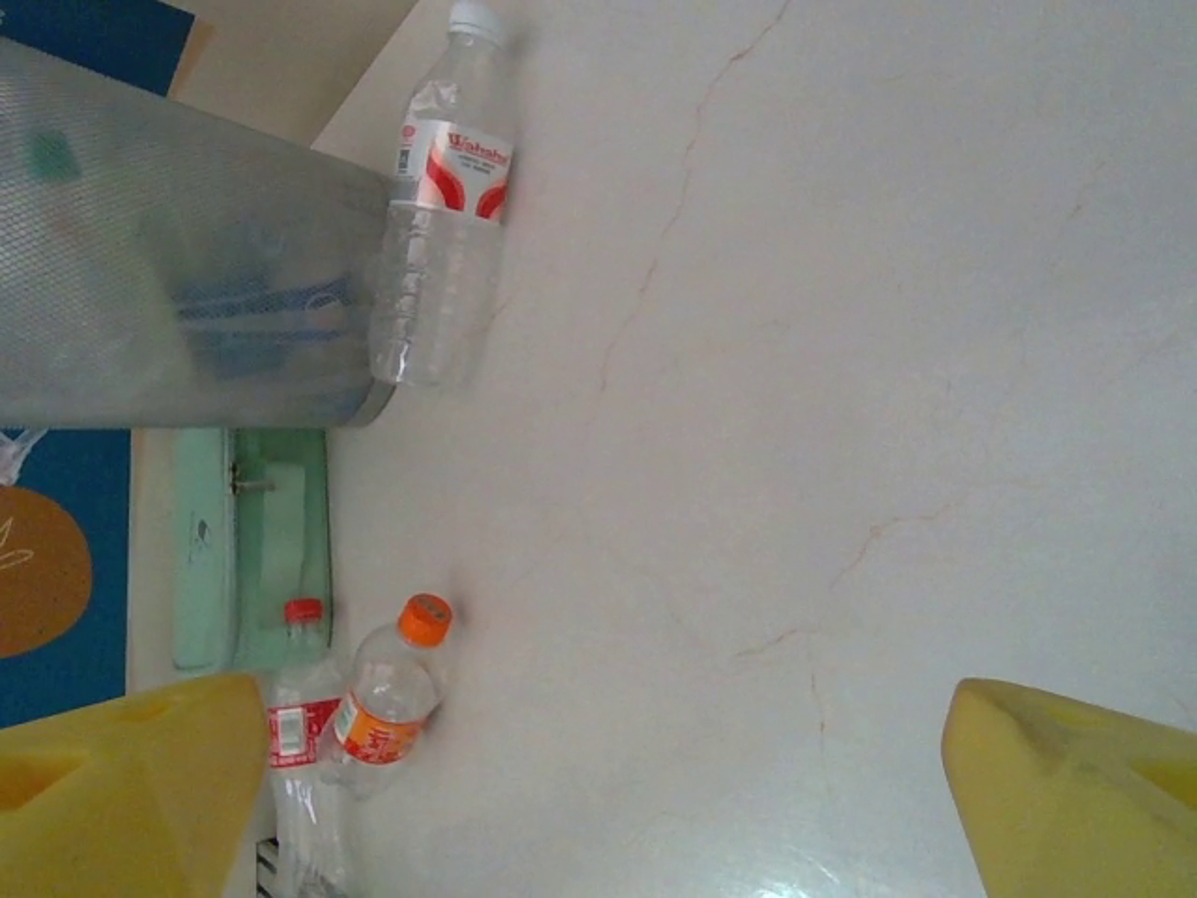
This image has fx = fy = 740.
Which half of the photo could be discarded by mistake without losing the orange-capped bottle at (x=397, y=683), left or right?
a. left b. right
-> b.
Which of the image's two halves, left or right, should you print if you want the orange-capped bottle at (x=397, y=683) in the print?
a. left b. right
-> a.
